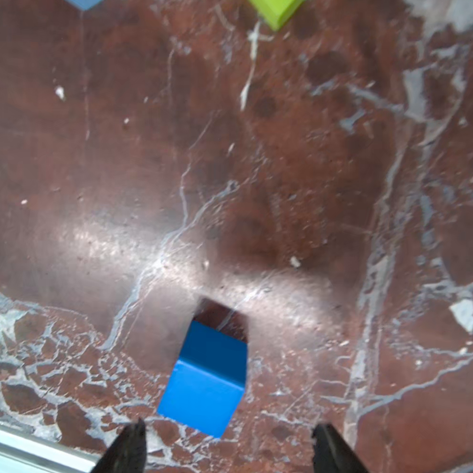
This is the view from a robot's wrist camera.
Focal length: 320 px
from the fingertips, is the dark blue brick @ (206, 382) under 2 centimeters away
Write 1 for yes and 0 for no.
0

